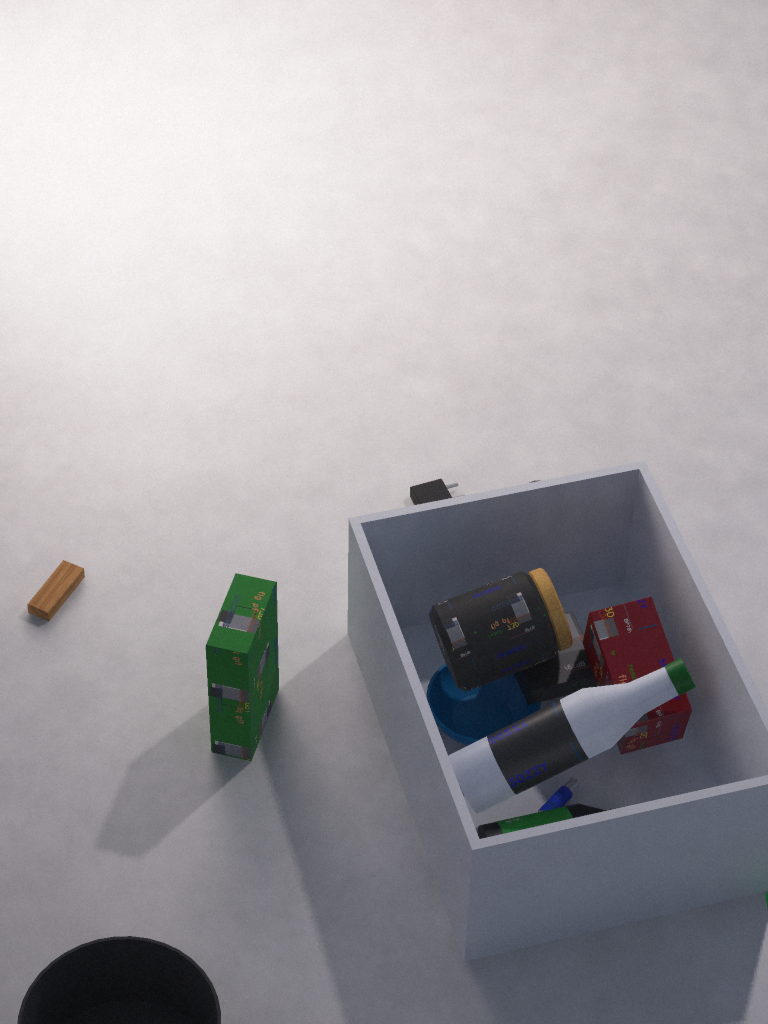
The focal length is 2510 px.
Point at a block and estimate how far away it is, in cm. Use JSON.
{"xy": [56, 590], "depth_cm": 253.3}
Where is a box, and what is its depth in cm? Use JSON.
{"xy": [243, 666], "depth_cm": 230.4}
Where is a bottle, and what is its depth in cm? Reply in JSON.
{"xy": [560, 736], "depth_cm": 227.4}
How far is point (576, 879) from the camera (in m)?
2.21
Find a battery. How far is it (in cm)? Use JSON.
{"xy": [562, 795], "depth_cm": 236.3}
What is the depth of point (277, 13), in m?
3.24
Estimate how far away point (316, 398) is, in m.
2.75
